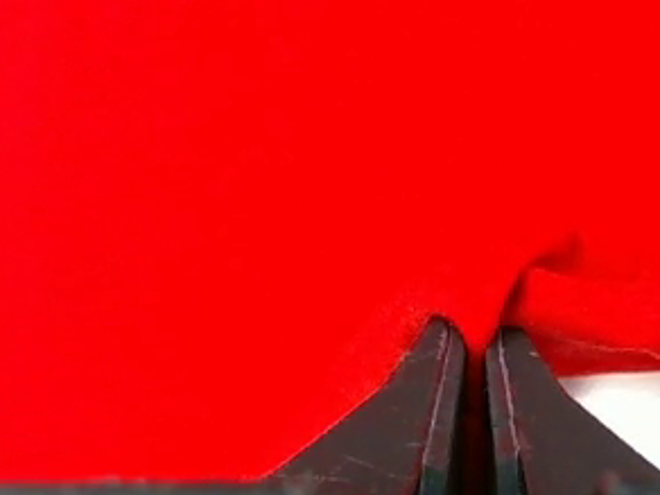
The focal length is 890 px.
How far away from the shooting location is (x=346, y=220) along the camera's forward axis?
26.4 cm

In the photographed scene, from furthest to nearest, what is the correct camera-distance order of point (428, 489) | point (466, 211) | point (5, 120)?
point (5, 120)
point (466, 211)
point (428, 489)

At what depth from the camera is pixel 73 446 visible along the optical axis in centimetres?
30.4

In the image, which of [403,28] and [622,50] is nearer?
[622,50]

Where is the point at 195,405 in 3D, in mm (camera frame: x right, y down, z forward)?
(-40, 48, 285)

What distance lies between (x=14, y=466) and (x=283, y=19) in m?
0.171

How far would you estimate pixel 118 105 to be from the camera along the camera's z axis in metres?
0.302

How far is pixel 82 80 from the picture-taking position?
308mm

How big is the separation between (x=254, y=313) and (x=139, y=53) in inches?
3.69

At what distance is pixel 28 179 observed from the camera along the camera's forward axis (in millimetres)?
319

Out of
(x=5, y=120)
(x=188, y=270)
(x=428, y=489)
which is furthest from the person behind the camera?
(x=5, y=120)

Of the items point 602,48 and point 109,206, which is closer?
point 602,48

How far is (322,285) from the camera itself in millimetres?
266

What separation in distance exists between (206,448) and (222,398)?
16 millimetres

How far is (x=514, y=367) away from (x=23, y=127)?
24.9cm

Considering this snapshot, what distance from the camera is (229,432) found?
278 millimetres

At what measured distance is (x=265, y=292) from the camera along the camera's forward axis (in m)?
0.276

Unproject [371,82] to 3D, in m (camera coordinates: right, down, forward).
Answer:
(0.013, -0.048, 0.261)

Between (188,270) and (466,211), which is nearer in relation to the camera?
(466,211)

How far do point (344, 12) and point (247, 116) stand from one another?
0.044m

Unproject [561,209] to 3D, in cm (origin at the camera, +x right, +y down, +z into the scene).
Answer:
(6.1, -1.0, 22.9)

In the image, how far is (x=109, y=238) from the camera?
30.3 cm

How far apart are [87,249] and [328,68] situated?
10.2 centimetres
